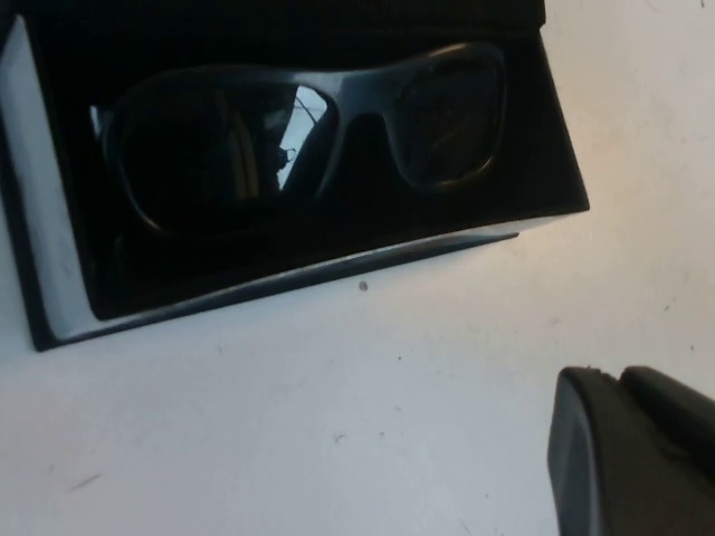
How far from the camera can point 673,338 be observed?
262 mm

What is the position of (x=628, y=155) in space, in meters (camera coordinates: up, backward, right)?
(0.049, -0.274, 0.111)

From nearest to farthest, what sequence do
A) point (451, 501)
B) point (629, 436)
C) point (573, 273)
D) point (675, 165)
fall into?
1. point (629, 436)
2. point (451, 501)
3. point (573, 273)
4. point (675, 165)

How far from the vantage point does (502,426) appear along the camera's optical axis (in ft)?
0.670

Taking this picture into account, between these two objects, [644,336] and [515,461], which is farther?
[644,336]

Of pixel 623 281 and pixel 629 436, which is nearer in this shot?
pixel 629 436

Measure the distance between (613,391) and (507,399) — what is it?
0.358 ft

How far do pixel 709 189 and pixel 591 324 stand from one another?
0.386ft

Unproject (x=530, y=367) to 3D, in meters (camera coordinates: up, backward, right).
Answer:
(-0.029, -0.214, 0.056)

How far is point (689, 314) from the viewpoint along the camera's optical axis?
27.2cm

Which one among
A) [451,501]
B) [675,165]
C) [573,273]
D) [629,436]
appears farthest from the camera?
[675,165]

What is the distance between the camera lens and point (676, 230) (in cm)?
28.2

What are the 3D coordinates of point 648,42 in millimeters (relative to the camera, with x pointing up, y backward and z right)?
(104, -303, 131)

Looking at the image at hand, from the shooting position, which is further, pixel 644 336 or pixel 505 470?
pixel 644 336

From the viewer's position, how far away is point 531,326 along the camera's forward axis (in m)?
0.219

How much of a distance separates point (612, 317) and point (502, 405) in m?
0.065

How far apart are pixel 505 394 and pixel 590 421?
0.386 feet

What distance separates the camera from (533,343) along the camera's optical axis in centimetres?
21.8

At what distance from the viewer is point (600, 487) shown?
77mm

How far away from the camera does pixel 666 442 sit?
8.7 cm

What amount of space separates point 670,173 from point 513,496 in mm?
166

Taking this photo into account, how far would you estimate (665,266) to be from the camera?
0.271 m
